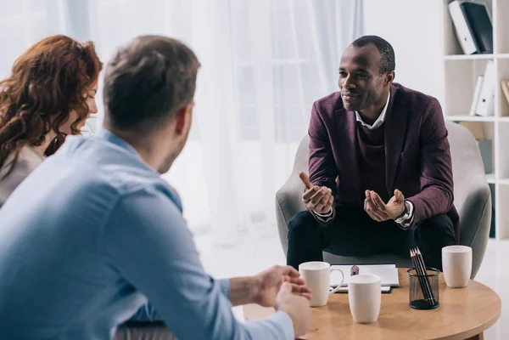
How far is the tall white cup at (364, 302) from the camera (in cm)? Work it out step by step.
Endpoints: (364, 274), (364, 323)
True size ≈ 13.1 cm
Size in pixels = 323 − 274 = 49 px
Focal length ≈ 1300 px
Depth = focal length × true size ÷ size in pixels = 1300 × 13.1 ÷ 49 = 347.6 cm
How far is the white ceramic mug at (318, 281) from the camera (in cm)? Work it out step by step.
Endpoints: (300, 276), (344, 276)
True size ≈ 12.1 cm
Size in pixels = 344 − 300 = 44 px
Depth = focal length × true size ÷ size in pixels = 1300 × 12.1 ÷ 44 = 357.5 cm
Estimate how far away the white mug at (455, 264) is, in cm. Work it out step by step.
Endpoints: (457, 245), (457, 288)
True size ≈ 12.3 cm
Size in pixels = 288 − 245 = 43 px
Depth = focal length × true size ÷ size in pixels = 1300 × 12.3 ÷ 43 = 371.9 cm
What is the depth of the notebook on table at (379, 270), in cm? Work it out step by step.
Endpoints: (330, 277), (399, 278)
True size ≈ 20.4 cm
Size in pixels = √((399 − 330)² + (278 − 277)²) = 69 px
Depth = focal length × true size ÷ size in pixels = 1300 × 20.4 ÷ 69 = 384.3 cm
